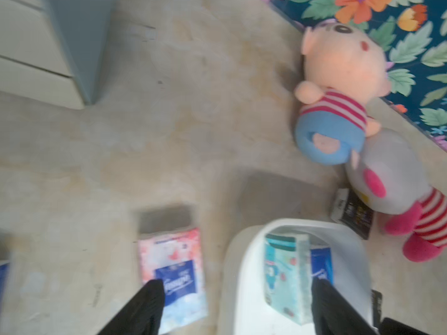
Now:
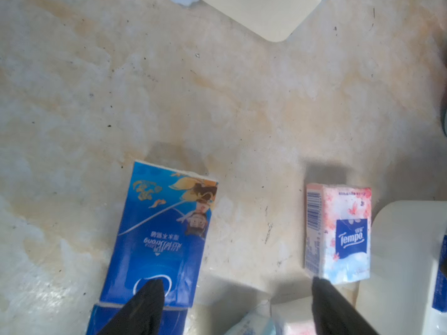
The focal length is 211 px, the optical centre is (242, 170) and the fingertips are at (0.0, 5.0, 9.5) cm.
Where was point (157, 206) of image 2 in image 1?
out of view
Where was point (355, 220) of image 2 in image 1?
[178, 265]
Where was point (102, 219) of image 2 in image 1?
out of view
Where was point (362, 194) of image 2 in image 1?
[185, 237]
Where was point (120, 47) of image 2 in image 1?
out of view
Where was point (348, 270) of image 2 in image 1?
[178, 315]
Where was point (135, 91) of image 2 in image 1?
out of view
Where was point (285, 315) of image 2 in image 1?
out of view
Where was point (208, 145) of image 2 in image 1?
[6, 223]
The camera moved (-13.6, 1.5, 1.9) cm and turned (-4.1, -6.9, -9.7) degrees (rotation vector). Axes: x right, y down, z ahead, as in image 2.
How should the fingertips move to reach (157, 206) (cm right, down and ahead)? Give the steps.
Same point in image 1: out of view, so can't triangulate
Depth by eye ≈ 12.1 cm
Right of the camera ≈ -4.9 cm
Down from the camera ≈ 1.9 cm
From the fingertips = (right, down, depth) - fingertips = (-4.9, 1.9, 12.1) - (0.0, 5.0, 9.5) = (-4.9, -3.1, 2.6) cm
If I closed now, would that point be between the fingertips? no
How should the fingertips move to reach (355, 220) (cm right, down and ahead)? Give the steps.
Same point in image 1: (178, 265)
Lens distortion: small
Without the rotation = (178, 265) rotated by (4.1, 6.9, 9.7) degrees = (193, 236)
Parallax in x = 193 - 355 = -162 px
Pixels from centre = 193 - 242 = -49 px
Depth = (focal length * move right - pixels from centre * move ahead) / parallax = (211 * (-13.6) - (-49) * 1.9) / (-162) = (-2869.6 - (-93.1)) / (-162) = -2776.5 / (-162) = 17.1 cm
Right of the camera ≈ 9.2 cm
Down from the camera ≈ 3.9 cm
From the fingertips = (right, down, depth) - fingertips = (9.2, 3.9, 17.1) - (0.0, 5.0, 9.5) = (9.2, -1.1, 7.6) cm
If I closed now, would that point be between the fingertips? no
